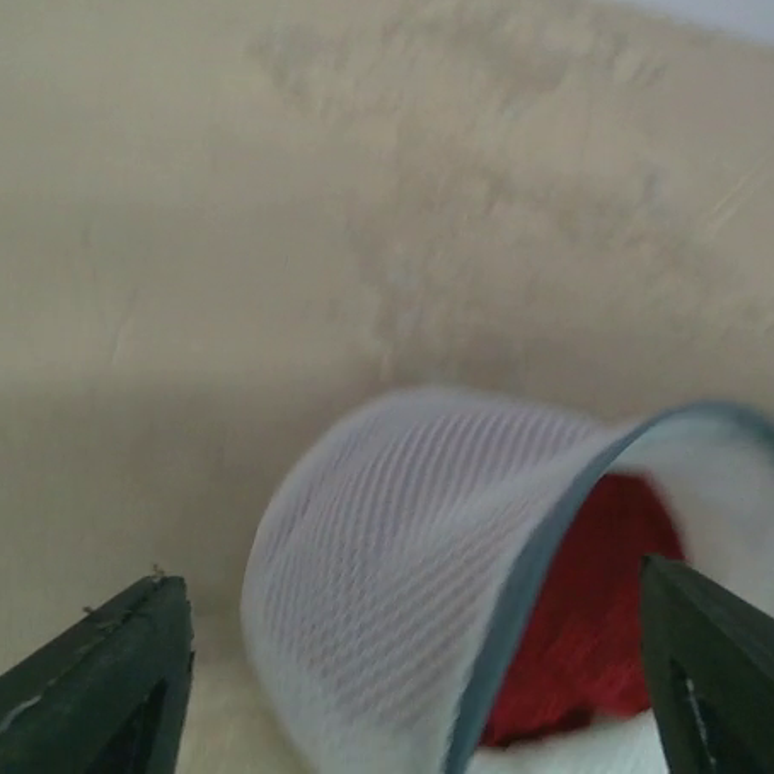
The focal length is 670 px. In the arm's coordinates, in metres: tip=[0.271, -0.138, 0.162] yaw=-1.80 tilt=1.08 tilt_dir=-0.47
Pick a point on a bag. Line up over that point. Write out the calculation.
Bag: pixel (399, 606)
Spot straight below the gripper: (223, 714)
Gap right in the picture ≈ 0.023 m
Gap up in the picture ≈ 0.015 m
Picture right, in the arm's axes = (cos(yaw), sin(yaw)) = (cos(-1.80), sin(-1.80)) = (-0.227, -0.974)
Picture up, in the arm's axes = (-sin(yaw), cos(yaw)) = (0.974, -0.227)
Move = gap right × picture right + gap up × picture up = 0.023 × (-0.227, -0.974) + 0.015 × (0.974, -0.227) = (0.009, -0.026) m
New position = tip + move = (0.271, -0.138) + (0.009, -0.026) = (0.280, -0.164) m
Distance to move = √(0.009² + (-0.026)²) = 0.028 m
Already lined up (within 0.02 m)? 0.028 ≥ 0.02, so no
